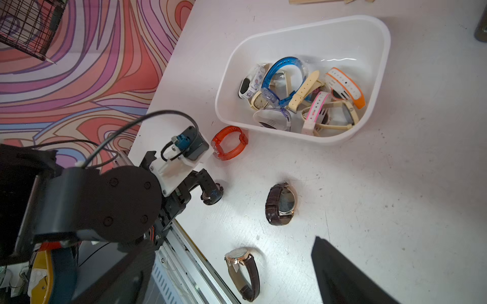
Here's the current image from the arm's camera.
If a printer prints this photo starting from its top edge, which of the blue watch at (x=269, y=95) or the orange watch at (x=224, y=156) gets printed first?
the blue watch
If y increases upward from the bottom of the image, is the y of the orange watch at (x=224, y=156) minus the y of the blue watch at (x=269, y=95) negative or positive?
negative
